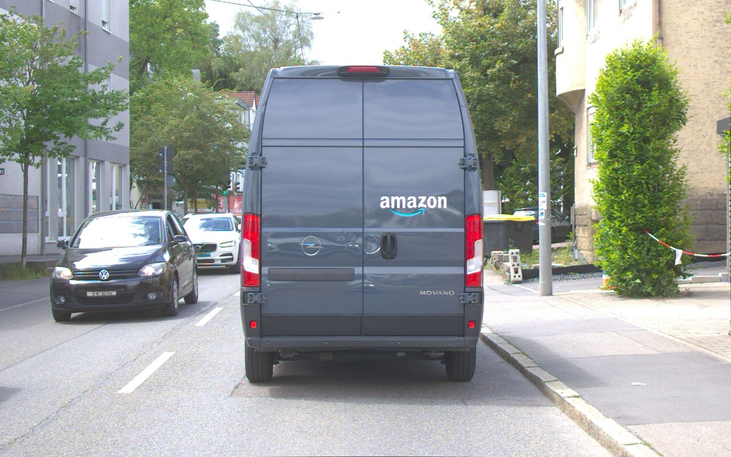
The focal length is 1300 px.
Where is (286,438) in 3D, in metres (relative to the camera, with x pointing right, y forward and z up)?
(-0.52, 8.97, -1.46)

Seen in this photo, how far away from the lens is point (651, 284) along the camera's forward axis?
18.9m

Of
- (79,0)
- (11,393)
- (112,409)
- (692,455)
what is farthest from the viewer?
(79,0)

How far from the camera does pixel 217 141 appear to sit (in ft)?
209

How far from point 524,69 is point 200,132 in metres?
27.2

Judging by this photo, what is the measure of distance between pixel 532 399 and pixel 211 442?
321 cm

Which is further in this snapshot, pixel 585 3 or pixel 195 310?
pixel 585 3

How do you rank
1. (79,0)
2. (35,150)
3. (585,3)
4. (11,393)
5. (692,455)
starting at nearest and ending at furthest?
1. (692,455)
2. (11,393)
3. (35,150)
4. (585,3)
5. (79,0)

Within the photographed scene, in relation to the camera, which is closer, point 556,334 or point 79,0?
point 556,334

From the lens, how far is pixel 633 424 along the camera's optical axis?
889cm

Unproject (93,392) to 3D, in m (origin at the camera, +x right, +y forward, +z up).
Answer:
(-2.28, 11.04, -1.41)

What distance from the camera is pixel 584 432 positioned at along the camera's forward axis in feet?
30.6

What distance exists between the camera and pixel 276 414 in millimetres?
10024

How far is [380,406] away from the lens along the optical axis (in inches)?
410

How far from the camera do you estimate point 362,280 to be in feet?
34.2

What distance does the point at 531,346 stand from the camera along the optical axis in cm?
1385

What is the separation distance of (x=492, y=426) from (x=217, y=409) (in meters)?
2.17

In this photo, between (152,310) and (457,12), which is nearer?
(152,310)

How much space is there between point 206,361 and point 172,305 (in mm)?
5125

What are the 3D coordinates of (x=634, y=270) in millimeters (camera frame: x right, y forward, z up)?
(4002, 19266, -692)

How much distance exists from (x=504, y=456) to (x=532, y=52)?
3099 cm

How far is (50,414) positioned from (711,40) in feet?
65.0

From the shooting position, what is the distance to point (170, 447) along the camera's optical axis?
8.51m
